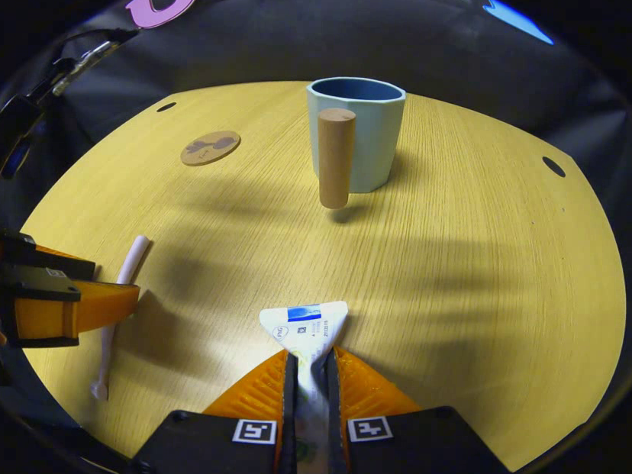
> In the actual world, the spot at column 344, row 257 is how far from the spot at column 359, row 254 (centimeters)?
1.2
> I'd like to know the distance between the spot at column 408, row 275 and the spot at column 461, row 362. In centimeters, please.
8.3
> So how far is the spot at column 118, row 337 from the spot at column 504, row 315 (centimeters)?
31.7
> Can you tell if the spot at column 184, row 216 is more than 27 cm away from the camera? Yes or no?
No
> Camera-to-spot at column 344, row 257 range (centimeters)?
17.9
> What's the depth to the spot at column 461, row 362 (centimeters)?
12.4
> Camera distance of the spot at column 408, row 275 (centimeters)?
16.7
